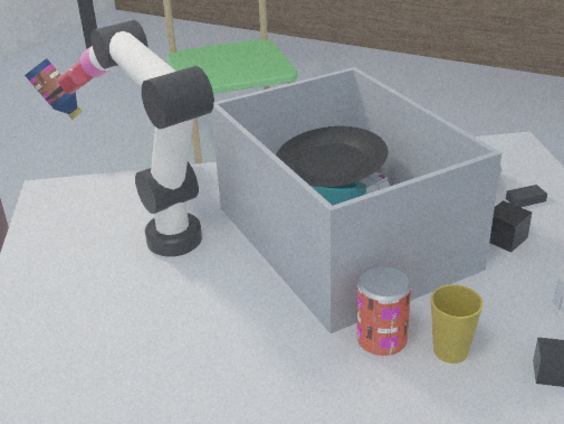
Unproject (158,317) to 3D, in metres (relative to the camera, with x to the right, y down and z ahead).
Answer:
(-0.193, 0.163, 1.134)

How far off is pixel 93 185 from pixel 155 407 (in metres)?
0.63

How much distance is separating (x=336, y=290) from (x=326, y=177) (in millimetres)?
254

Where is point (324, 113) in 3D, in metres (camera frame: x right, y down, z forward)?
(0.081, -0.188, 1.385)

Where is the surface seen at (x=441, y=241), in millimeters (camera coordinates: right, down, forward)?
(244, 44, 1111)

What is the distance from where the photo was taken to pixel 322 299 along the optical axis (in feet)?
3.54

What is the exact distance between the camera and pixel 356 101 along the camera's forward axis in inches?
54.77

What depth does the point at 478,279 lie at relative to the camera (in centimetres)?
118.2

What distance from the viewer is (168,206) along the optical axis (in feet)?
4.00

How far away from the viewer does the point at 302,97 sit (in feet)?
4.41

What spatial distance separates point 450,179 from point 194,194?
0.43 m

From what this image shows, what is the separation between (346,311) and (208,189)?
0.48m

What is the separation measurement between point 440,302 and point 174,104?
47.2 cm

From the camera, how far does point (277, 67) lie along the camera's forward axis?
2.72 m

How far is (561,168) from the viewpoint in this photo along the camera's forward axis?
146.5 cm

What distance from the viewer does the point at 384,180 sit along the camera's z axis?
1288mm

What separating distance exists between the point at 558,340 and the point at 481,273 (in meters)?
0.22

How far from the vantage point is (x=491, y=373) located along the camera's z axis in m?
1.01
